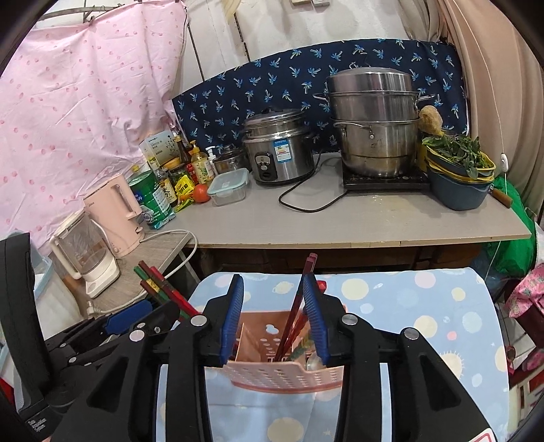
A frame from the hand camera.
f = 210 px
Given point x=302, y=316 and point x=421, y=154, return the one closer to the camera. Answer in a sentence.

Point x=302, y=316 is nearer the lens.

Estimate the camera's range to point x=266, y=114. Tell me briefly.

Estimated at 66.5 cm.

Give an estimate of the distance between point x=421, y=154 and point x=443, y=281. Answer in a sentence.

It's about 45.2 cm.

